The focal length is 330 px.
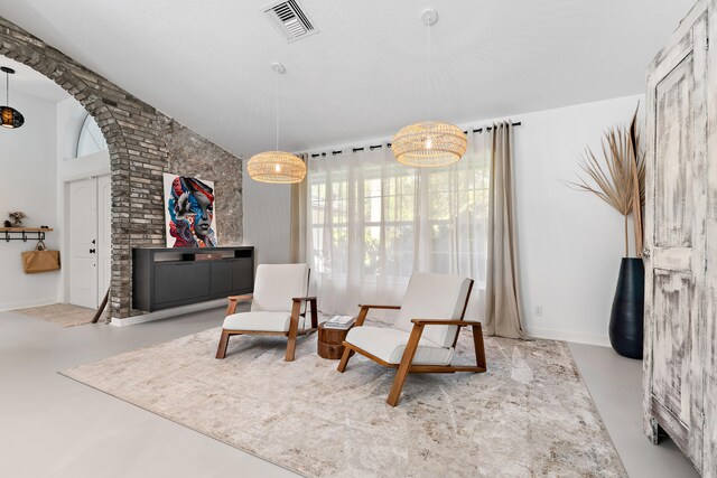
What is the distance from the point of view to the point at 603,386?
2438mm

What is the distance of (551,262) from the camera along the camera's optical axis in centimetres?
359

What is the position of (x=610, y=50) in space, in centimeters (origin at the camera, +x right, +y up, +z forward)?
(209, 157, 275)

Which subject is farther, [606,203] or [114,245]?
[114,245]

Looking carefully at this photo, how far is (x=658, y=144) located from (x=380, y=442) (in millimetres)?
2188

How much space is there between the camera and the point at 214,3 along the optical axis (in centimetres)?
276

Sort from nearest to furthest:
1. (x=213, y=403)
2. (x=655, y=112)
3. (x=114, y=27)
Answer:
1. (x=655, y=112)
2. (x=213, y=403)
3. (x=114, y=27)

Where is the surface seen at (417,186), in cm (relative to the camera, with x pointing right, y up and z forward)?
(75, 67, 421)

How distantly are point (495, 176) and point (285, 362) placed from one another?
2951mm

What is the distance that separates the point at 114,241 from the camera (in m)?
4.16

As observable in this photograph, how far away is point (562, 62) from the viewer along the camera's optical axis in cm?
292

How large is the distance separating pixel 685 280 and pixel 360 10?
273cm

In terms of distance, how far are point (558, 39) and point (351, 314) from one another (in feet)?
12.4

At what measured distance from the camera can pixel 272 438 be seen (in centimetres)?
182

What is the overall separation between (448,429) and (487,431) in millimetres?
217

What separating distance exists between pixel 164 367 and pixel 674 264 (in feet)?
11.5

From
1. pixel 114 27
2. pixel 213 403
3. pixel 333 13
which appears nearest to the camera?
pixel 213 403

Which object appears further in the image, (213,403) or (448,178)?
(448,178)

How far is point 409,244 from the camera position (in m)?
4.31

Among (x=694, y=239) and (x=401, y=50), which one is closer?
(x=694, y=239)

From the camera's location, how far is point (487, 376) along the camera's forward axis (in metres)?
2.61

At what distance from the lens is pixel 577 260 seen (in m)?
3.48

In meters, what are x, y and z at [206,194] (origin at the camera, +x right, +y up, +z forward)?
(-2.37, 0.70, 5.15)
